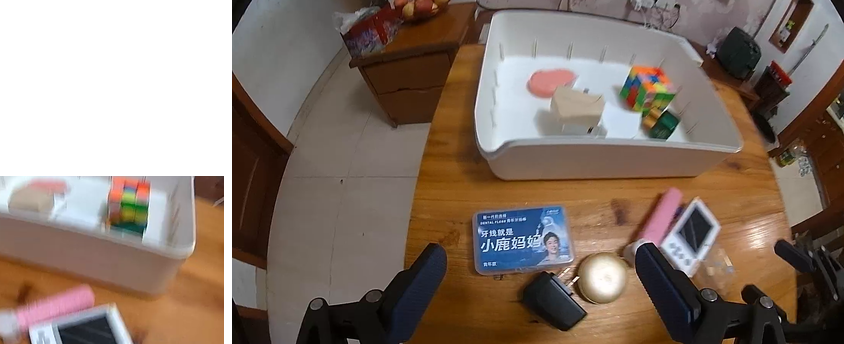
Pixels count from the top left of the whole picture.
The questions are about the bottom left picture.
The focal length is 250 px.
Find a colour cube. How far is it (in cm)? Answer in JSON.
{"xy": [128, 202], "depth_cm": 30.9}
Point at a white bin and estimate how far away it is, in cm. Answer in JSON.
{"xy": [79, 252], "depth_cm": 25.4}
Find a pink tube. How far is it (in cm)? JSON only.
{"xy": [49, 310], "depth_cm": 24.5}
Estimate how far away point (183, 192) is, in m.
0.322
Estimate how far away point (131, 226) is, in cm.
34.0
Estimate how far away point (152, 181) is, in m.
0.395
